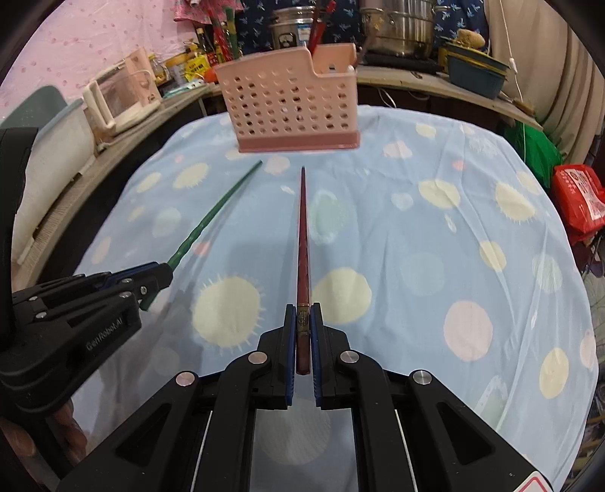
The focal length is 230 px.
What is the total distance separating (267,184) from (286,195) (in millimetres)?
34

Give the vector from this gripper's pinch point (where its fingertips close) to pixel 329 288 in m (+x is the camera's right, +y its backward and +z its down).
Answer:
(0.019, -0.049, -0.011)

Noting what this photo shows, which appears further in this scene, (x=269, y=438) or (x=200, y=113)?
(x=200, y=113)

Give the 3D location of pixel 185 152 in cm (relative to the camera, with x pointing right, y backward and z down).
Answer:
(-22.3, -36.9, -19.1)

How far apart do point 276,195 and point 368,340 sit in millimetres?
177

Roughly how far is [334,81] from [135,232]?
0.320m

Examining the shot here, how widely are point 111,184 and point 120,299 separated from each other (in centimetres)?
62.7

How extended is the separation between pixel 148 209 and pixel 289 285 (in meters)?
0.253

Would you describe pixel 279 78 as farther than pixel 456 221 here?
Yes

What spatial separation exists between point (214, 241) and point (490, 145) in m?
0.420

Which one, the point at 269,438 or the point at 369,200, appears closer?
the point at 269,438

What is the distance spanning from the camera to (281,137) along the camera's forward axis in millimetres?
297

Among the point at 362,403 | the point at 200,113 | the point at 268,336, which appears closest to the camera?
the point at 362,403

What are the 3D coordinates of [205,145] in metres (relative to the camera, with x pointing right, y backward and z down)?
(-0.183, -0.372, -0.201)

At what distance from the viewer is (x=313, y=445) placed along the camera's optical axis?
0.370 ft

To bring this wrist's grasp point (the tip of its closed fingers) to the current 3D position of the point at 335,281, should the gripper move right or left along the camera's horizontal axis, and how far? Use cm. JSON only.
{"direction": "right", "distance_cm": 2.3}

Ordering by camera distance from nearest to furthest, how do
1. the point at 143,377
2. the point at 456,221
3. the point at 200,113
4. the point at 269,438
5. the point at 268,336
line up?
the point at 268,336 → the point at 269,438 → the point at 143,377 → the point at 456,221 → the point at 200,113

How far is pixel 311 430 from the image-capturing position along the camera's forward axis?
0.119m

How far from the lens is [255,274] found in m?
0.196

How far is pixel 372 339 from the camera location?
149mm

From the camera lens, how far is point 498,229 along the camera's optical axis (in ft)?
0.591

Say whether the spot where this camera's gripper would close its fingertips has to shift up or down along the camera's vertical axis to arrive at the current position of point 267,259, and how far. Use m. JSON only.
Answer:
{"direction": "up", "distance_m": 0.032}

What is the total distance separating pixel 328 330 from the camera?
0.323ft

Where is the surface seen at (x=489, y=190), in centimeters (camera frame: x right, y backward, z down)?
(22.3, -20.8, -7.7)

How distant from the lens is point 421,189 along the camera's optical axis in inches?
8.91

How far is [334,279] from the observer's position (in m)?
0.182

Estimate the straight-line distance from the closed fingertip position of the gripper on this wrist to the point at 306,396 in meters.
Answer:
0.057
